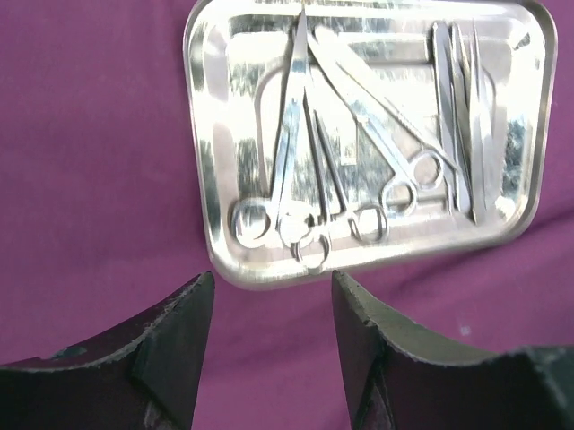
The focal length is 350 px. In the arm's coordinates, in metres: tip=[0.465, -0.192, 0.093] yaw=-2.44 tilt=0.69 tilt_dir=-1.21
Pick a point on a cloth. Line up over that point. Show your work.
Cloth: at (102, 236)
Going straight down, the gripper lands at: (247, 237)
Offset right in the image: about -0.079 m
Offset up in the image: about 0.004 m
Image right, in the arm's axes = (cos(yaw), sin(yaw)) = (cos(-2.44), sin(-2.44)) = (-0.764, -0.645)
Image up, in the arm's axes = (-sin(yaw), cos(yaw)) = (0.645, -0.764)
Move = offset right * image right + offset up * image up = -0.079 * (-0.764, -0.645) + 0.004 * (0.645, -0.764) = (0.063, 0.048) m
Goal = tip + move = (0.465, -0.192) + (0.063, 0.048) = (0.528, -0.144) m
Distance to move = sqrt(0.063^2 + 0.048^2) = 0.079 m
Lined up before the move (within 0.02 m)? 0.079 >= 0.02, so no
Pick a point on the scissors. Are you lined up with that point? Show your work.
Scissors: at (363, 107)
Going straight down, the gripper lands at: (247, 237)
Offset right in the image: about 0.072 m
Offset up in the image: about 0.078 m
Image right, in the arm's axes = (cos(yaw), sin(yaw)) = (cos(-2.44), sin(-2.44)) = (-0.764, -0.645)
Image up, in the arm's axes = (-sin(yaw), cos(yaw)) = (0.645, -0.764)
Move = offset right * image right + offset up * image up = 0.072 * (-0.764, -0.645) + 0.078 * (0.645, -0.764) = (-0.005, -0.106) m
Goal = tip + move = (0.465, -0.192) + (-0.005, -0.106) = (0.460, -0.298) m
Distance to move = sqrt((-0.005)^2 + (-0.106)^2) = 0.106 m
Lined up (within 0.02 m)? 0.106 >= 0.02, so no
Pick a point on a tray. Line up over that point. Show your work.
Tray: at (236, 39)
Going straight down, the gripper lands at: (247, 237)
Offset right in the image: about -0.006 m
Offset up in the image: about 0.110 m
Image right, in the arm's axes = (cos(yaw), sin(yaw)) = (cos(-2.44), sin(-2.44)) = (-0.764, -0.645)
Image up, in the arm's axes = (-sin(yaw), cos(yaw)) = (0.645, -0.764)
Move = offset right * image right + offset up * image up = -0.006 * (-0.764, -0.645) + 0.110 * (0.645, -0.764) = (0.076, -0.080) m
Goal = tip + move = (0.465, -0.192) + (0.076, -0.080) = (0.541, -0.272) m
Distance to move = sqrt(0.076^2 + (-0.080)^2) = 0.110 m
Lined up before the move (within 0.02 m)? 0.110 >= 0.02, so no
